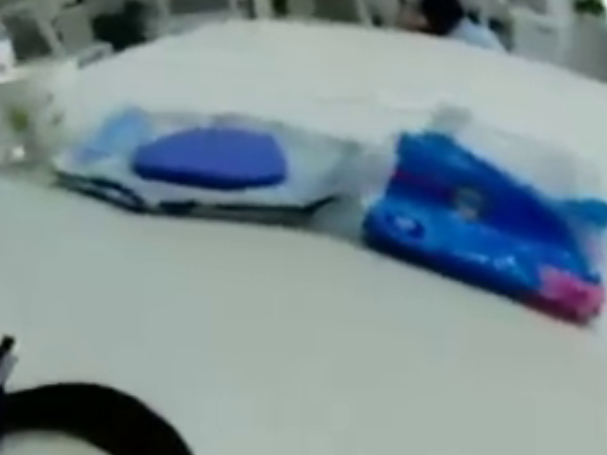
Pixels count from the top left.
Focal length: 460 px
[request] Compute the depth of point (229, 343) in camera coordinates. I need it in centimetres. Answer in JSON.
[reply] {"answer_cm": 18.0}
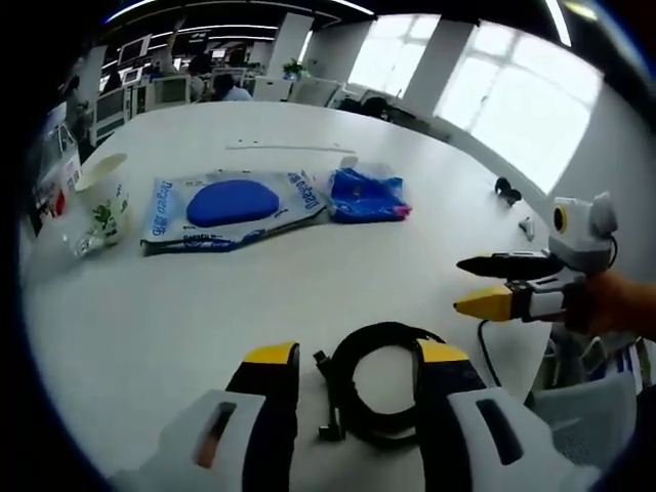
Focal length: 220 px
[request] Compute the depth of point (478, 116) in camera coordinates. I need it in centimetres. Answer in JSON.
[reply] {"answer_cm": 183.9}
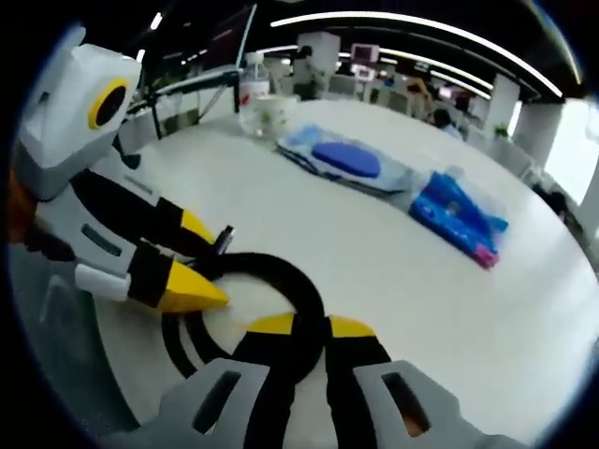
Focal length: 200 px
[request] Compute the depth of point (250, 125) in camera coordinates. I need it in centimetres. Answer in JSON.
[reply] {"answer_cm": 34.5}
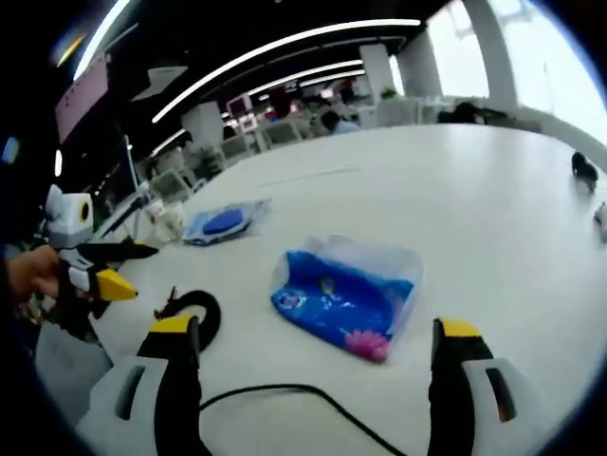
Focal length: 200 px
[request] Compute the depth of point (336, 123) in camera coordinates. I need it in centimetres. Answer in JSON.
[reply] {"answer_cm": 226.0}
